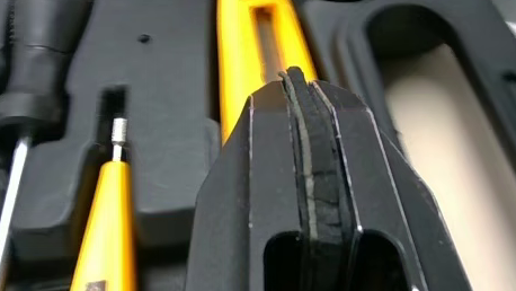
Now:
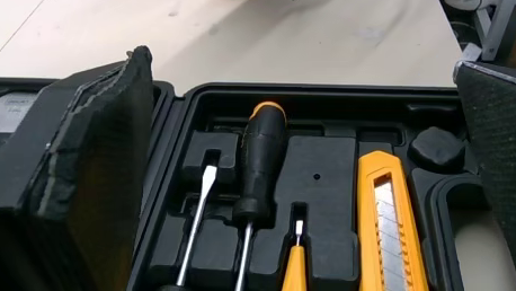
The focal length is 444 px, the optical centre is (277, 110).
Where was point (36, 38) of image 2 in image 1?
out of view
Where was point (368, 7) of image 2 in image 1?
out of view
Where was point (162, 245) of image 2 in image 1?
out of view
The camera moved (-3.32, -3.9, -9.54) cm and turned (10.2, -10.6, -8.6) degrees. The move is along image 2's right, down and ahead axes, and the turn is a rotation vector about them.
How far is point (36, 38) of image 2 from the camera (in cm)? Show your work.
Same point in image 1: out of view, so can't triangulate
Depth by eye ~ 39.3 cm
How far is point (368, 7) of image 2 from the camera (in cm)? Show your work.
Same point in image 1: out of view, so can't triangulate
Depth by eye ~ 39.6 cm
